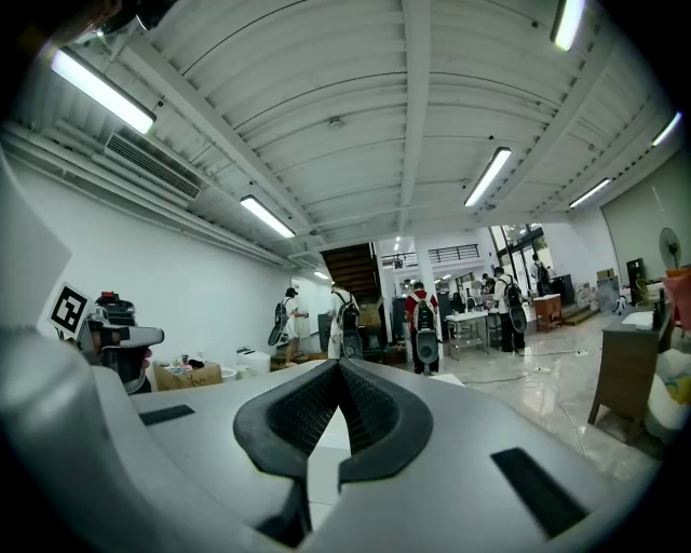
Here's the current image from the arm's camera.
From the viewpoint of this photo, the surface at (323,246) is 3.642m away.
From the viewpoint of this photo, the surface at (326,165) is 1.745m away.
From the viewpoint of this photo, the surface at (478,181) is 1.589m away.
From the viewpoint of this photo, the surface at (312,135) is 1.318m away.
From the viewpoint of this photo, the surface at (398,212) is 2.868m away.
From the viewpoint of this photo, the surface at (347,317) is 2.304m away.
